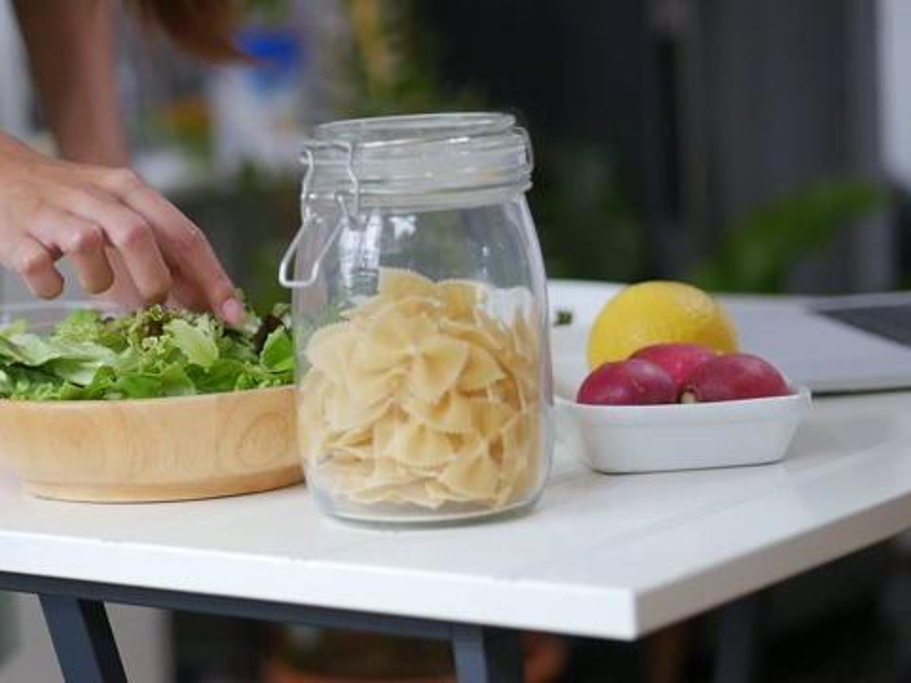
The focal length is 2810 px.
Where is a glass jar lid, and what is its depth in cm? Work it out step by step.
Pixel: (416, 154)
Edge pixels: (302, 160), (530, 150)
Size in the image = sqrt((530 - 302)**2 + (160 - 150)**2) = 228 px
Real size ~ 10.7 cm
Depth = focal length * real size / size in the image = 2810 * 10.7 / 228 = 131.9 cm
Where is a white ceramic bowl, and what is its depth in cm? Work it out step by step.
Pixel: (672, 429)
Edge pixels: (557, 424), (794, 433)
Size in the image = sqrt((794 - 557)**2 + (433 - 424)**2) = 237 px
Real size ~ 11.8 cm
Depth = focal length * real size / size in the image = 2810 * 11.8 / 237 = 139.9 cm
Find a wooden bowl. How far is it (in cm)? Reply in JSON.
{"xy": [135, 444], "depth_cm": 137.6}
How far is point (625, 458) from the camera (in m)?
1.394
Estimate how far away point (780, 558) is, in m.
1.230
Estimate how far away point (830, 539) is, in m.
1.262
